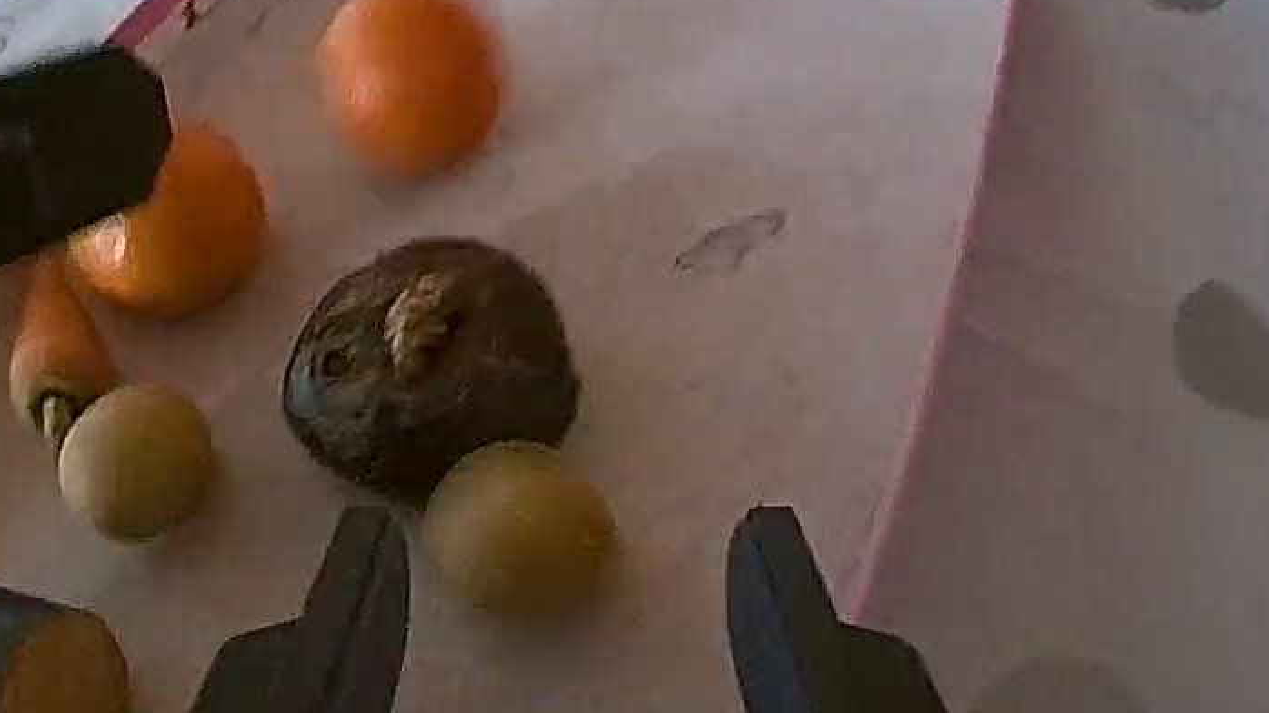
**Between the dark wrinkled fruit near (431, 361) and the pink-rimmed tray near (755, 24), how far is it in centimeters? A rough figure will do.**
The estimated distance from the dark wrinkled fruit near (431, 361) to the pink-rimmed tray near (755, 24) is 12 centimeters.

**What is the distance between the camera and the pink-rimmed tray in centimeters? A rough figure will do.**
From the look of it, the pink-rimmed tray is 25 centimeters from the camera.

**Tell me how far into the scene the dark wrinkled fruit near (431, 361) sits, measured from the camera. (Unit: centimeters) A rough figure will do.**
The dark wrinkled fruit near (431, 361) sits 17 centimeters from the camera.

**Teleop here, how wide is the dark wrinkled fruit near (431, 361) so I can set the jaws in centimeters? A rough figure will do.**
The breadth of the dark wrinkled fruit near (431, 361) is about 5 centimeters.

